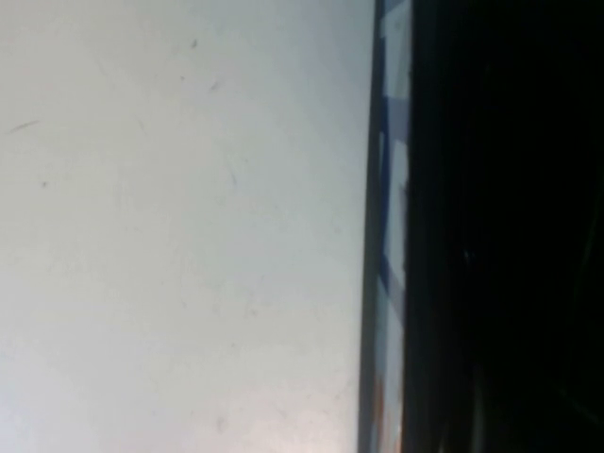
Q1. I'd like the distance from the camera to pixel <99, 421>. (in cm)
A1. Around 15.1cm

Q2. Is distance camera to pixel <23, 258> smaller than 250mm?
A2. Yes

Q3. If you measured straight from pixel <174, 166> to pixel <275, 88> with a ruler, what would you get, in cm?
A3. Around 3.0cm

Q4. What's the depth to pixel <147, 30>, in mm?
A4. Around 128mm

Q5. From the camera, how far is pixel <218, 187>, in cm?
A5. Around 13.6cm

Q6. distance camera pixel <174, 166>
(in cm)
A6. Around 13.5cm

